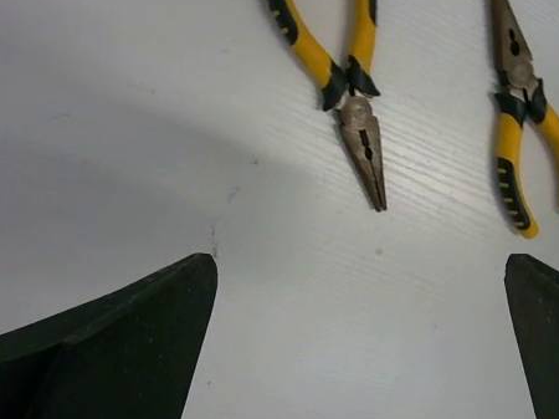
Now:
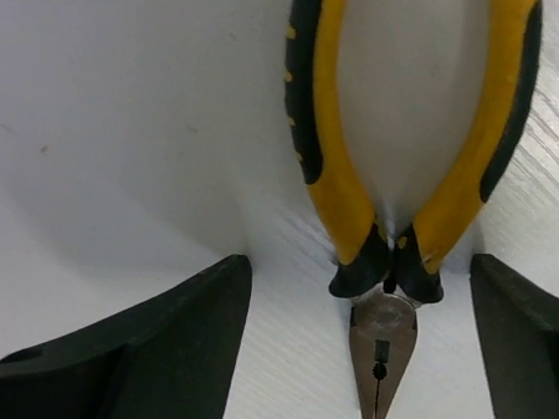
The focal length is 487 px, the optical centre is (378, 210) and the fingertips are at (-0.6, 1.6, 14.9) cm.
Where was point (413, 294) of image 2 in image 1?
[364, 89]
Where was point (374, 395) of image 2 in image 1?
[372, 174]
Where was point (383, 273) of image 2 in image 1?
[346, 84]
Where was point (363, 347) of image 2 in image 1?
[353, 139]
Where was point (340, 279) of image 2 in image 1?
[324, 97]
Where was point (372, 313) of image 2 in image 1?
[350, 113]
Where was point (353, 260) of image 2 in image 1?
[328, 81]
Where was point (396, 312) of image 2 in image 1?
[361, 107]
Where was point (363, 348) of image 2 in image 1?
[353, 140]
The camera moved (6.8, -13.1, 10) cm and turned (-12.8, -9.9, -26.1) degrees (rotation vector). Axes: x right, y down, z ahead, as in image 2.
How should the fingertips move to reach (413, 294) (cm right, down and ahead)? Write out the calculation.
In image 1: (364, 89)
Lens distortion: small
Corrected for the turn = (364, 89) rotated by (12.8, 9.9, 26.1) degrees = (536, -9)
Parallax in y = -9 − 294 = -303 px
Pixels from centre = -9 − 210 = -219 px
Depth = (focal length × move down − pixels from centre × move ahead) / parallax = (487 × (-13.1) − (-219) × 10) / (-303) = (-6379.7 − (-2190)) / (-303) = -4189.7 / (-303) = 13.8 cm
Right of the camera = (x − centre x) × depth / focal length = (413 − 378) × 13.8 / 487 = 1.0 cm
Down from the camera = (y − centre y) × depth / focal length = (294 − 210) × 13.8 / 487 = 2.4 cm
Offset = (right, down, depth) − fingertips = (1.0, 2.4, 13.8) − (-0.6, 1.6, 14.9) = (1.6, 0.8, -1.1) cm
If I closed now, would that point be between the fingertips? yes
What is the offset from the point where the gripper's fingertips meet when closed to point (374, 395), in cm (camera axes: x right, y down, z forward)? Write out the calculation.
In image 1: (372, 174)
Lens distortion: small
Corrected for the turn = (372, 174) rotated by (12.8, 9.9, 26.1) degrees = (499, 84)
Parallax in y = 84 − 395 = -311 px
Pixels from centre = 84 − 210 = -126 px
Depth = (focal length × move down − pixels from centre × move ahead) / parallax = (487 × (-13.1) − (-126) × 10) / (-311) = (-6379.7 − (-1260)) / (-311) = -5119.7 / (-311) = 16.5 cm
Right of the camera = (x − centre x) × depth / focal length = (374 − 378) × 16.5 / 487 = -0.1 cm
Down from the camera = (y − centre y) × depth / focal length = (395 − 210) × 16.5 / 487 = 6.3 cm
Offset = (right, down, depth) − fingertips = (-0.1, 6.3, 16.5) − (-0.6, 1.6, 14.9) = (0.5, 4.7, 1.6) cm
If I closed now, would that point be between the fingertips? no
